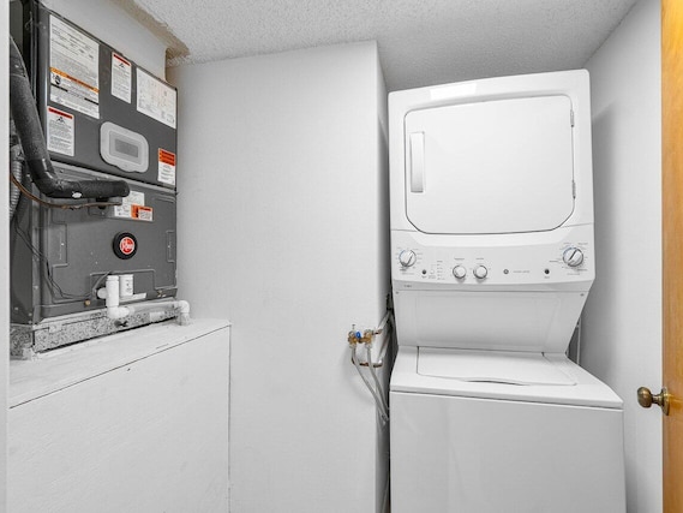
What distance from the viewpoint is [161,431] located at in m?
1.23

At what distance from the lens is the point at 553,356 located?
1602mm

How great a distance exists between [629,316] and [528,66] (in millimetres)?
1352

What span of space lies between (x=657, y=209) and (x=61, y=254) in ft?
7.09

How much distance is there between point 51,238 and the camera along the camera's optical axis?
1.14m

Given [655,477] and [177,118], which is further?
[177,118]

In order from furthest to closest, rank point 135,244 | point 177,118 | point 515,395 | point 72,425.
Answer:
point 177,118
point 135,244
point 515,395
point 72,425

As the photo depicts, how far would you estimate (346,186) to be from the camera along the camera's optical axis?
5.11 ft

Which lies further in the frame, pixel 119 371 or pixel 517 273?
pixel 517 273

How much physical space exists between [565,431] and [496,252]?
2.26 feet

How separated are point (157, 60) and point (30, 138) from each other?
838mm

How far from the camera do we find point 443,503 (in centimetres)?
126

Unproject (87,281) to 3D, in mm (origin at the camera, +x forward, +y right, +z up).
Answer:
(1248, -923, -92)

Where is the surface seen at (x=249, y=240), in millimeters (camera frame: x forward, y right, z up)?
(1672, -453, 76)

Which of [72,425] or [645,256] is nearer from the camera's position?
[72,425]

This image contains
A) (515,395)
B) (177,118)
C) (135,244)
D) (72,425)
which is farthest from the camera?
(177,118)

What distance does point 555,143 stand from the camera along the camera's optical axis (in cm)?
137

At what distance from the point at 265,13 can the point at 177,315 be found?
1.40 meters

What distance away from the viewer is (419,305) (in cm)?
160

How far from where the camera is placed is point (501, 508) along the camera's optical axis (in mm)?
1213

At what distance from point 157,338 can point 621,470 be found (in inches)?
68.4

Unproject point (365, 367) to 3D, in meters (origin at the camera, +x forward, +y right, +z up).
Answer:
(1.53, 0.11, -0.50)

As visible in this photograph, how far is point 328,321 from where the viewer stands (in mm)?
1571
